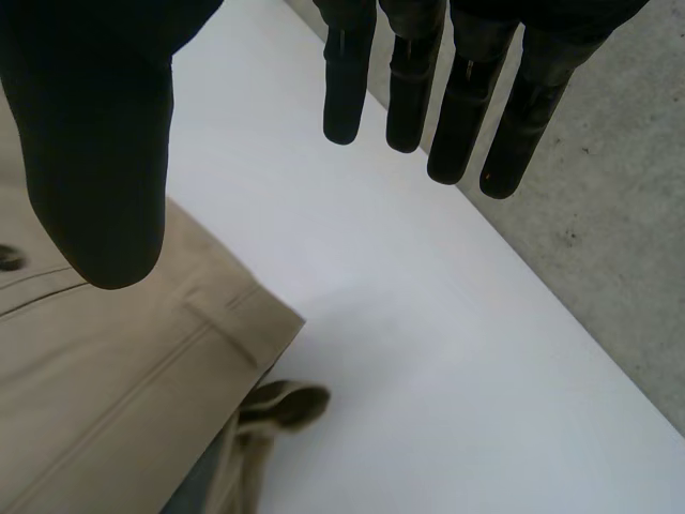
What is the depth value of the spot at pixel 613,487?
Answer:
410 mm
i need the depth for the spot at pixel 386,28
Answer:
740 mm
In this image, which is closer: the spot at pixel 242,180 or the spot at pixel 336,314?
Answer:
the spot at pixel 336,314
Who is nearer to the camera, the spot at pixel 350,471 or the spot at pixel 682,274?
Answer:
the spot at pixel 350,471
